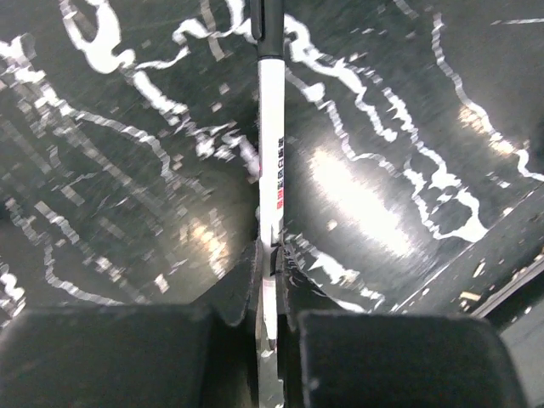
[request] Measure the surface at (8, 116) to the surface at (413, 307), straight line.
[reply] 218 millimetres.
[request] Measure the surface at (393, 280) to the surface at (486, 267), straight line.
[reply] 57 millimetres.
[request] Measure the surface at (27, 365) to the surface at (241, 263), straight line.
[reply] 86 millimetres.
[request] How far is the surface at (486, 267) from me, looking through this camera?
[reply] 173 millimetres.
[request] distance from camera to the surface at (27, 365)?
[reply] 31 millimetres.
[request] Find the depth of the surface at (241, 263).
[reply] 116 millimetres.
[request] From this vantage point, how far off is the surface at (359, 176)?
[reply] 150 millimetres.
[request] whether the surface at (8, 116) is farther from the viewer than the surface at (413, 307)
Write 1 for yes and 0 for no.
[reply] 0
